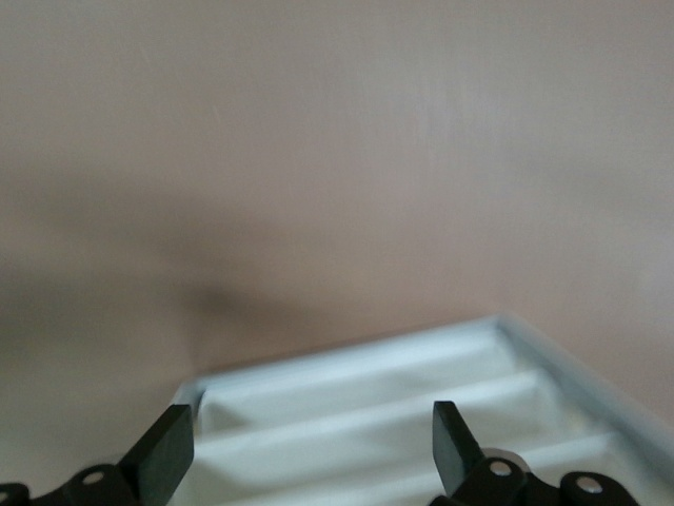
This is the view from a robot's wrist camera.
From the lens, the point at (x=506, y=283) is about 35.0 cm away.
The picture puts the point at (x=256, y=484) at a depth of 27.4 cm.
The direct distance between the point at (x=506, y=283) and the point at (x=447, y=299) works out to 5.3 cm.
The depth of the point at (x=640, y=31) is 30.6 cm.
